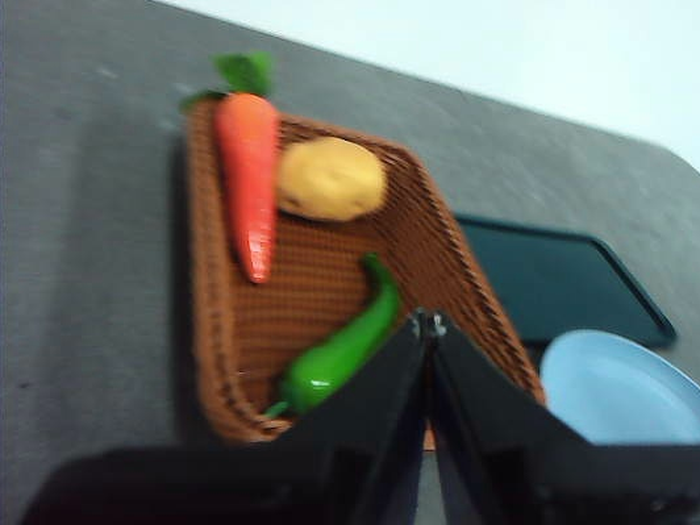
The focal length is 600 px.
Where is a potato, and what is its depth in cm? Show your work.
Position in the image: (332, 179)
Opposite edges: (278, 175), (387, 182)
Size in the image = √((387 − 278)² + (182 − 175)²) = 109 px
True size ≈ 8.4 cm
Distance from the camera = focal length × true size / size in the image = 600 × 8.4 / 109 = 46.2 cm
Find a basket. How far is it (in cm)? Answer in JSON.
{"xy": [320, 288], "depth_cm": 41.6}
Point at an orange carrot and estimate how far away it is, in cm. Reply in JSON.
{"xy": [249, 180], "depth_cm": 40.2}
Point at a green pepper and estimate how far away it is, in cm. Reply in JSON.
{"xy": [342, 345], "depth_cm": 34.1}
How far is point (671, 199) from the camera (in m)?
0.954
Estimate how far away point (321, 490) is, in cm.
5.2
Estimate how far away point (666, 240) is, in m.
0.807
